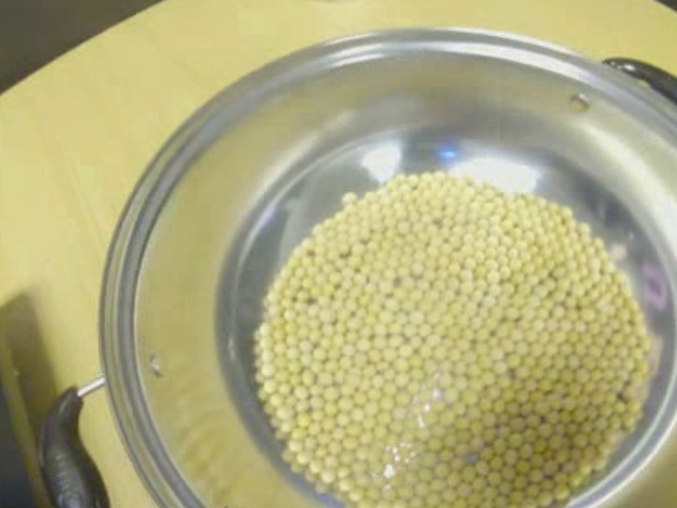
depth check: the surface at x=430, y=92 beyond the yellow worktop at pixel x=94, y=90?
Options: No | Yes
No
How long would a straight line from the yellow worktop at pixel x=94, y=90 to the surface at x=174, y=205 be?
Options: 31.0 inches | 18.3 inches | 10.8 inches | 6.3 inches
10.8 inches
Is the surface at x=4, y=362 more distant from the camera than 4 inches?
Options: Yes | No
Yes
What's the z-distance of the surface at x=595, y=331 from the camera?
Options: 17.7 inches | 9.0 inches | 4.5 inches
9.0 inches
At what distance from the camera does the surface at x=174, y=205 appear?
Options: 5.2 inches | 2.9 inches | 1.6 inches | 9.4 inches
9.4 inches
